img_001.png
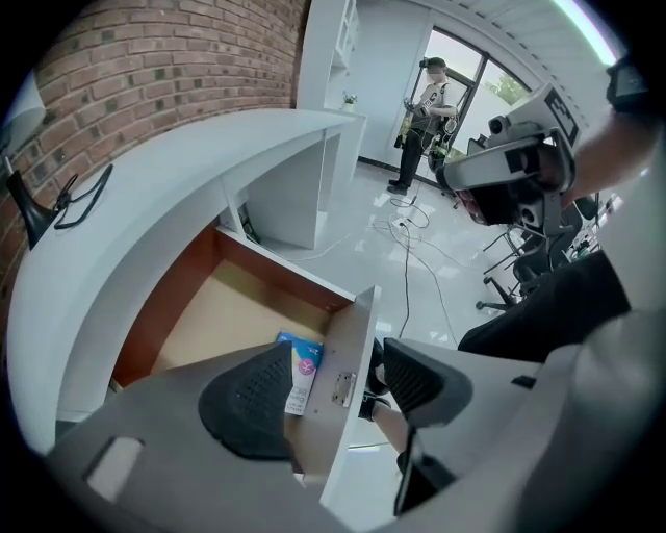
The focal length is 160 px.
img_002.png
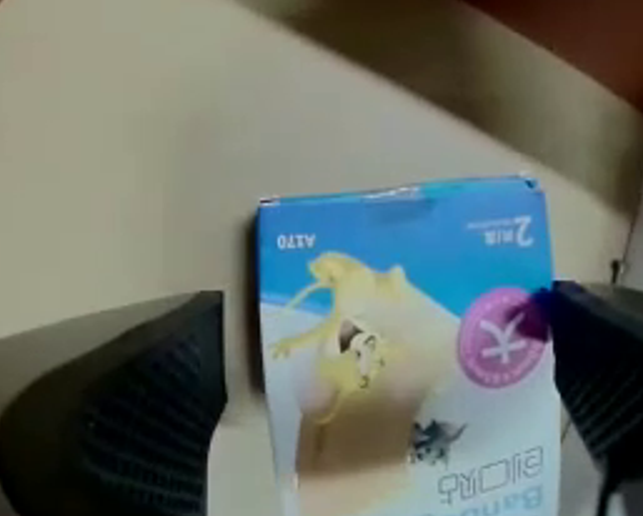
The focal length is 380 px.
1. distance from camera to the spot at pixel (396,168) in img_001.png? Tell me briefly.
Its depth is about 221.2 cm.
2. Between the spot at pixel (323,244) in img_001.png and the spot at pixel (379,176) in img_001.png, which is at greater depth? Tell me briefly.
That's the spot at pixel (379,176) in img_001.png.
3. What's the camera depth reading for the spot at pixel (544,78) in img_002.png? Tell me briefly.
12.5 cm from the camera.
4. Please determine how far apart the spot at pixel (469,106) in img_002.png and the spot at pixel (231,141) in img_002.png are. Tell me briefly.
They're about 8.7 cm apart.
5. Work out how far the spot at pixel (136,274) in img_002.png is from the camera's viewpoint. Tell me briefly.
About 12.7 cm from the camera.
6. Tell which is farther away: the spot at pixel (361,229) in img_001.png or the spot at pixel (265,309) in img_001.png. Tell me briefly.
The spot at pixel (361,229) in img_001.png is the farther one.
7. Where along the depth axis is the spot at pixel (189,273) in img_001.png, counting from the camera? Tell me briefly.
Around 20.6 cm.
